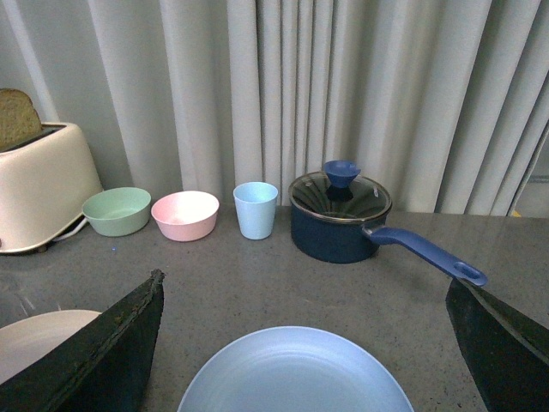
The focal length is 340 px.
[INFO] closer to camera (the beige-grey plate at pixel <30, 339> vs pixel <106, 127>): the beige-grey plate at pixel <30, 339>
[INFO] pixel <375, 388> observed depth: 34.6 centimeters
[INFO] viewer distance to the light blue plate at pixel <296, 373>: 37.0 centimeters
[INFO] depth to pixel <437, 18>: 53.9 centimeters
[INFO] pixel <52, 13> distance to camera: 56.5 centimeters
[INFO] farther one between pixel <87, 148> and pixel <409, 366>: pixel <87, 148>
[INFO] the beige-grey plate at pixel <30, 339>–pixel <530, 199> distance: 86.2 centimeters
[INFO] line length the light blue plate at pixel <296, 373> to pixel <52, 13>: 67.1 centimeters
